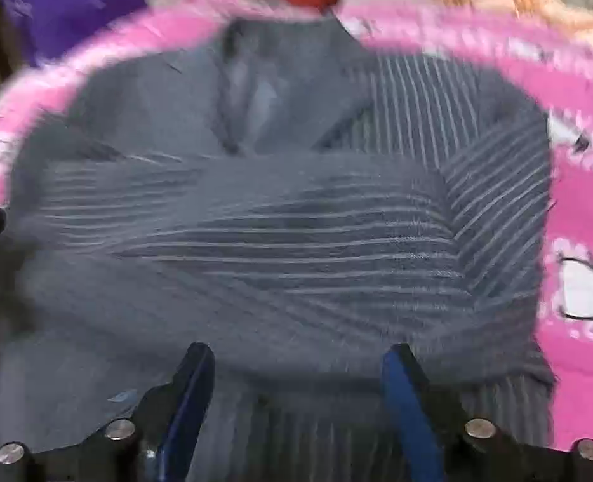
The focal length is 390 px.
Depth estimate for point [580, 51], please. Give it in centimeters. around 33.4 centimeters
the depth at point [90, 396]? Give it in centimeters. around 17.5 centimeters
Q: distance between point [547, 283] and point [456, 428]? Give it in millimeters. around 172 millimeters
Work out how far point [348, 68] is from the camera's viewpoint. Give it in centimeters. around 29.0 centimeters
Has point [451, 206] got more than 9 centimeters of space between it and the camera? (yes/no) yes
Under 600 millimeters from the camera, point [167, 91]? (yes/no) yes
